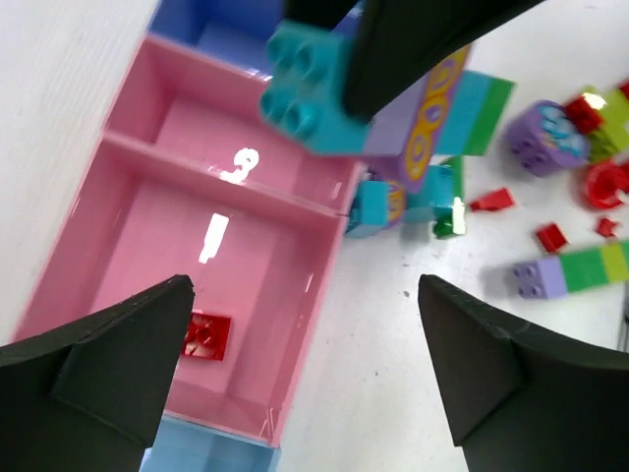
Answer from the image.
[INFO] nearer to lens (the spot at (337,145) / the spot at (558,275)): The spot at (337,145).
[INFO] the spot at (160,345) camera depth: 123 millimeters.
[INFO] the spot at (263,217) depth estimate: 316 millimeters.
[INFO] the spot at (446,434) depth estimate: 318 millimeters.
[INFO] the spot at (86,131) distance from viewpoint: 311 millimeters.
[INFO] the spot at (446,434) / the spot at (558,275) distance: 158 millimeters.
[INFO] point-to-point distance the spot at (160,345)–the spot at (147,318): 14 millimeters.
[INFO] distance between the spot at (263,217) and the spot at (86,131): 160 millimeters.
